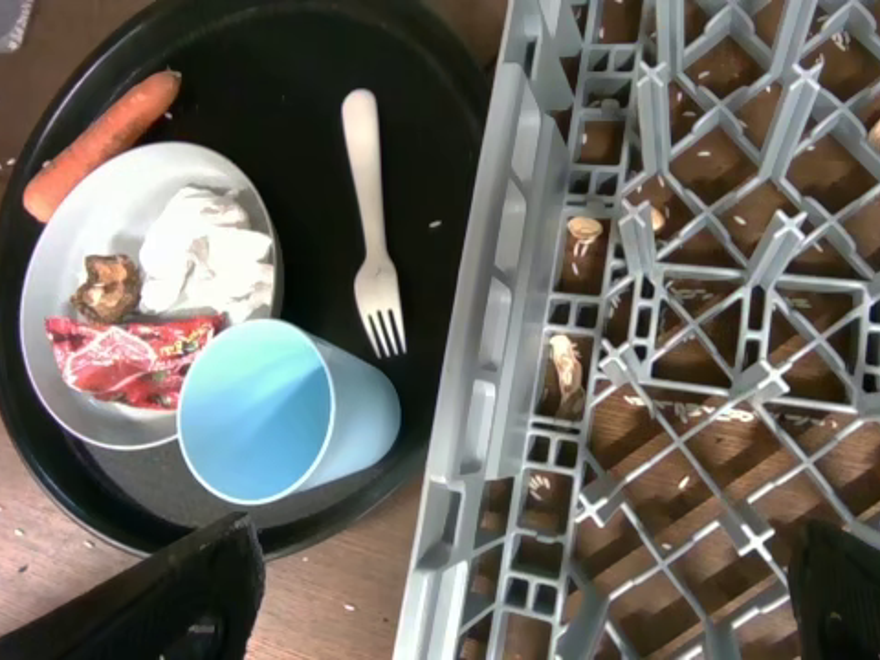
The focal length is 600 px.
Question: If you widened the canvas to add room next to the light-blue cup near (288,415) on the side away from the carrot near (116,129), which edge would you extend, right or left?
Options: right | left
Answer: right

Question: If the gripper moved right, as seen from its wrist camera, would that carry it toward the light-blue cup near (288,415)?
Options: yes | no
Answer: no

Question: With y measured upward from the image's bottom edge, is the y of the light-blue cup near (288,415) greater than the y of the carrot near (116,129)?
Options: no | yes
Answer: no

